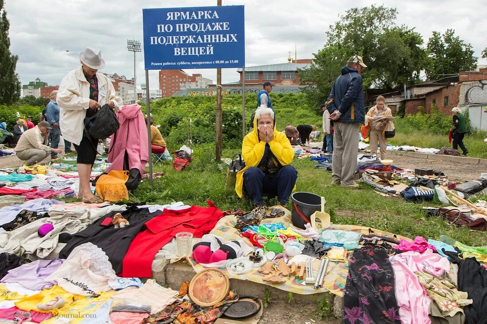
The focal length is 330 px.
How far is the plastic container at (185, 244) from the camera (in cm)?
304.9
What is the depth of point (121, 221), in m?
3.72
